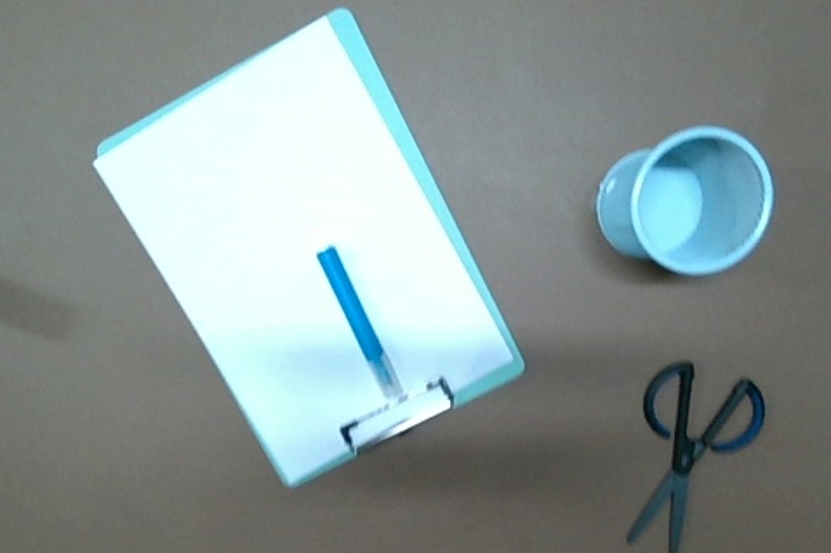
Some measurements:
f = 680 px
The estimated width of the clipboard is 22.3 centimetres.
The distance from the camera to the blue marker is 52.2 centimetres.
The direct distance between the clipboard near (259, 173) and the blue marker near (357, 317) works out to 13.3 centimetres.
